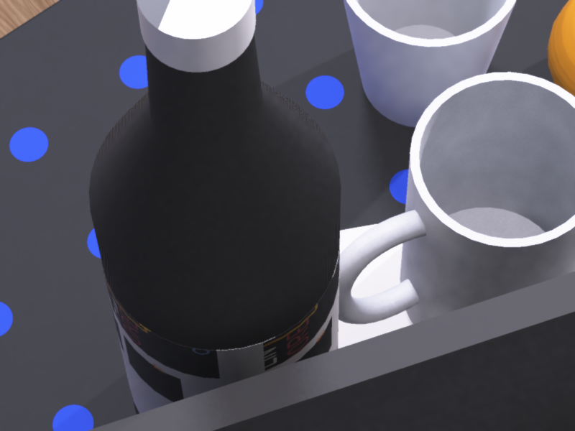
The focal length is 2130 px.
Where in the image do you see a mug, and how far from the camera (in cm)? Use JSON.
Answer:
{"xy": [487, 186], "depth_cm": 82.2}

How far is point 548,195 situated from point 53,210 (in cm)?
19.6

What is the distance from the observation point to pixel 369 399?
647 millimetres

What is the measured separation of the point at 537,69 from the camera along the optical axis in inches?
34.31

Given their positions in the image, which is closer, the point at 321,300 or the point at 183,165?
the point at 183,165

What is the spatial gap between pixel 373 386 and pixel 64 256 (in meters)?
0.232

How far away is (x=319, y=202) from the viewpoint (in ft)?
2.054

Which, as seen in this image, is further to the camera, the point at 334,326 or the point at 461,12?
the point at 461,12

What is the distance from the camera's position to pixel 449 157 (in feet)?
2.589

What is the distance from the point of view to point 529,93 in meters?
0.751

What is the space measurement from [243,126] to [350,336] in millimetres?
252

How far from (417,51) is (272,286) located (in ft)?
0.616

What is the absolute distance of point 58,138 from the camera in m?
0.861

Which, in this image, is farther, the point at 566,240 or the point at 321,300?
the point at 566,240

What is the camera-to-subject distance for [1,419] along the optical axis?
0.809 meters

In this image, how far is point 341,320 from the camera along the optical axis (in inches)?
30.69

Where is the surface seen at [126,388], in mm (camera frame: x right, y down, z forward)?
(-61, 66, 814)

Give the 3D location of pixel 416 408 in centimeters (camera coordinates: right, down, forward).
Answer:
(4.1, 6.1, 66.9)
